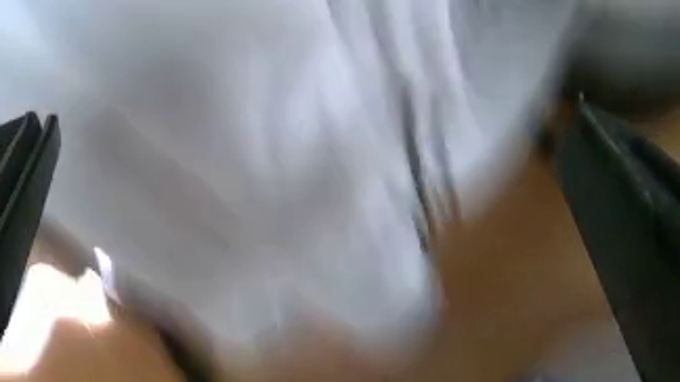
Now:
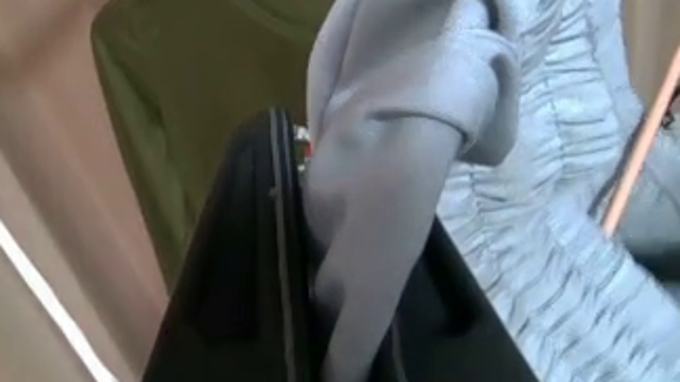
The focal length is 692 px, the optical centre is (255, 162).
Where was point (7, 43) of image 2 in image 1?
out of view
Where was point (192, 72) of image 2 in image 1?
out of view
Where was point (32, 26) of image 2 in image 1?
out of view
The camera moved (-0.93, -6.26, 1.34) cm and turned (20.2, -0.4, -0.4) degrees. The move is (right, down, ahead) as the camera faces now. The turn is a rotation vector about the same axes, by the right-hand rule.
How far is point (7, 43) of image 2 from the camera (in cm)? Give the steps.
Same point in image 1: out of view, so can't triangulate
Depth ≈ 70.8 cm
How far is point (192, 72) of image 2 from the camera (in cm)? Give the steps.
Same point in image 1: out of view, so can't triangulate
Depth ≈ 66.9 cm
